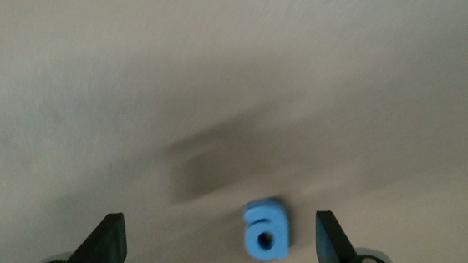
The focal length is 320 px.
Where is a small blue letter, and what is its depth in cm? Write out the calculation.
Position in the image: (266, 216)
Opposite edges: (266, 199), (266, 260)
Size in the image = 260 − 199 = 61 px
Physical size ≈ 3.4 cm
Depth = focal length × physical size ÷ size in the image = 320 × 3.4 ÷ 61 = 17.8 cm
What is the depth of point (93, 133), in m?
0.173
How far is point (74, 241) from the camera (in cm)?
18.6
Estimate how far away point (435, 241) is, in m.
0.186
